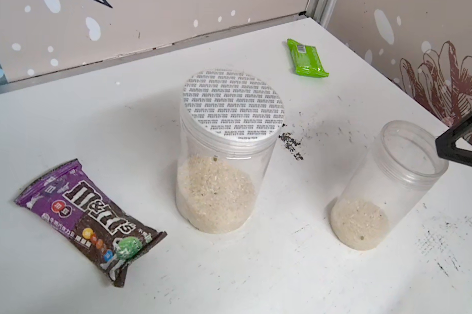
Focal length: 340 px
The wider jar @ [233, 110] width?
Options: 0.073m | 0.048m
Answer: 0.073m
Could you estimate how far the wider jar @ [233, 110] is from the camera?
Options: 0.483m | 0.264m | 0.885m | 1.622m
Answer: 0.264m
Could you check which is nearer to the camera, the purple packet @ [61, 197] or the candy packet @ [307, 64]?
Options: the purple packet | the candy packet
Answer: the purple packet
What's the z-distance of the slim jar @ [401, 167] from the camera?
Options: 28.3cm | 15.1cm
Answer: 28.3cm
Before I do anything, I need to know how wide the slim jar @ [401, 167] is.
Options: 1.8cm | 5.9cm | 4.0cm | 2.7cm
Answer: 5.9cm
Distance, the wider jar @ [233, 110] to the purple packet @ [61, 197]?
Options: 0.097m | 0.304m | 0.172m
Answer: 0.172m
